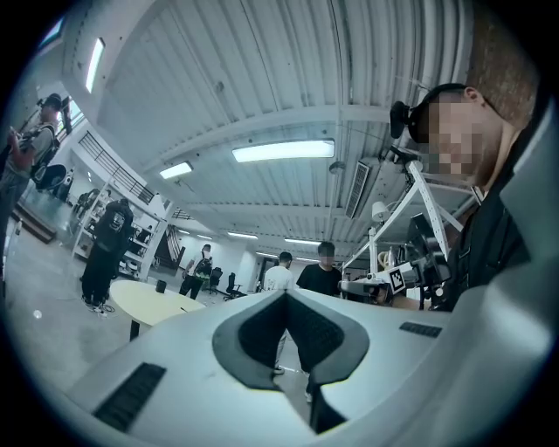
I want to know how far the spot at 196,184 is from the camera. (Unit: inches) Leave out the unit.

115.8

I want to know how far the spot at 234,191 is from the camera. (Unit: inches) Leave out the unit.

114.8

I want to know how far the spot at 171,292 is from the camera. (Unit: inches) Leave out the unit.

45.6

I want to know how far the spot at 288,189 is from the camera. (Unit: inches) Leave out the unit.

98.6

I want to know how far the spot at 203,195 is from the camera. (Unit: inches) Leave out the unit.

131.7

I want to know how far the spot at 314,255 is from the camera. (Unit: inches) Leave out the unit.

207.0

